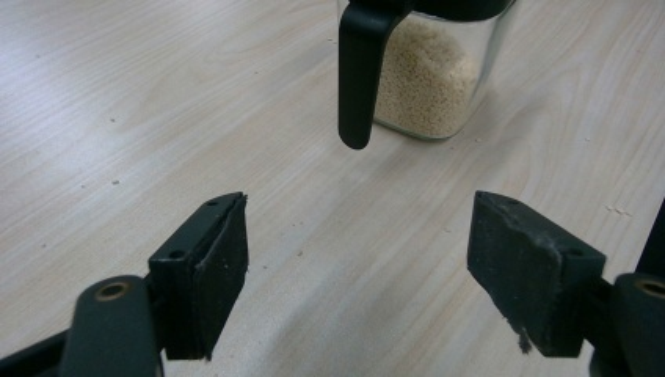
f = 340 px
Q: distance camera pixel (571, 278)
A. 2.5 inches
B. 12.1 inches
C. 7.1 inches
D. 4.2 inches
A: A
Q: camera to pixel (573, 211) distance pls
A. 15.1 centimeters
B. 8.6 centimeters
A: A
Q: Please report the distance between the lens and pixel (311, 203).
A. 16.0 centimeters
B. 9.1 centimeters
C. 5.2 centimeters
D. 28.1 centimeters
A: A
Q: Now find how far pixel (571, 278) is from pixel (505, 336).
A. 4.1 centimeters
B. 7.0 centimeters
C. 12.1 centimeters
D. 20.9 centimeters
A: B
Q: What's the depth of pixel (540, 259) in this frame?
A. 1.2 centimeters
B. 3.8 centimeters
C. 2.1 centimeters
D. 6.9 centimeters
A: D
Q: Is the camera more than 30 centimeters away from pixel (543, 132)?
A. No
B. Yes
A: A
